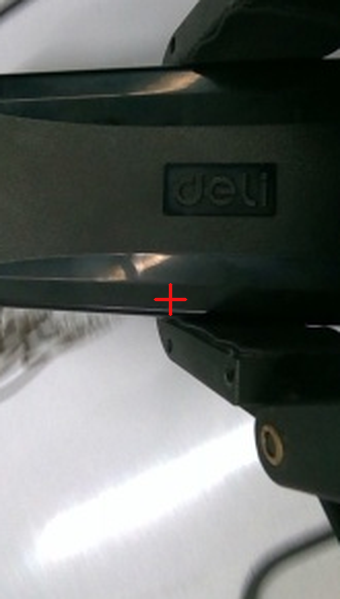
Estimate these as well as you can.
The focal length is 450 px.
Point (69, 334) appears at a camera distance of 120mm.
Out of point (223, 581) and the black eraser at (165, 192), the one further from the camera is point (223, 581).
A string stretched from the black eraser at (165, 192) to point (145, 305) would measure 20mm.
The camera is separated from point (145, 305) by 80mm.
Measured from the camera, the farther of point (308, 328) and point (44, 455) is point (44, 455).
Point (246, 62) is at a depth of 72mm.
